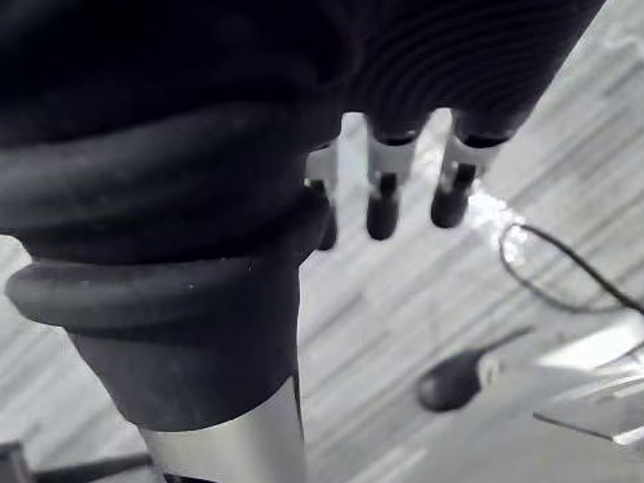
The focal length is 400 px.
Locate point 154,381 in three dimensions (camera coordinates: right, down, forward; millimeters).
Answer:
(-28, 23, 67)

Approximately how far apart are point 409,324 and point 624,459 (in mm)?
487

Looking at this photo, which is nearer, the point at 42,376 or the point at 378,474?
the point at 378,474

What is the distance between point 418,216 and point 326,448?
397mm

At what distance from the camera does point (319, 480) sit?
1.955 ft

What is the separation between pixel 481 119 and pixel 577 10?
0.03 metres

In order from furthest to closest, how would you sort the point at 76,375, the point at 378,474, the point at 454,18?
1. the point at 76,375
2. the point at 378,474
3. the point at 454,18

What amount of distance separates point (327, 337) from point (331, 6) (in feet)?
2.07

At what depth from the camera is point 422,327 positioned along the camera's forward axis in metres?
0.60

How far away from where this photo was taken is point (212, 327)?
0.207 feet

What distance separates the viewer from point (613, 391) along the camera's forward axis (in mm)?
173

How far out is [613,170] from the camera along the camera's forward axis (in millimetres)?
563

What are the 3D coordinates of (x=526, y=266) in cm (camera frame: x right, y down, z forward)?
(29.7, 3.7, 57.1)

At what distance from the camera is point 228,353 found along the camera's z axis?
0.219 ft

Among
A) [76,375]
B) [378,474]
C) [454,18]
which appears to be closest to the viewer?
[454,18]

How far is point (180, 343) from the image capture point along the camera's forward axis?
0.06 metres

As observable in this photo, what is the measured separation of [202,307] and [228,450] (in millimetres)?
33

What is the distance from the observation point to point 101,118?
4.9cm

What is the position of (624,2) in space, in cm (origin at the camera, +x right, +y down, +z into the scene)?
(44.4, -35.1, 60.5)

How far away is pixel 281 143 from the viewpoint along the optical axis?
0.187ft

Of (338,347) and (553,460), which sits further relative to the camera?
(338,347)

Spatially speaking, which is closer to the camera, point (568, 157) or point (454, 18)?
point (454, 18)

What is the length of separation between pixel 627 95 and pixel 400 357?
501 mm
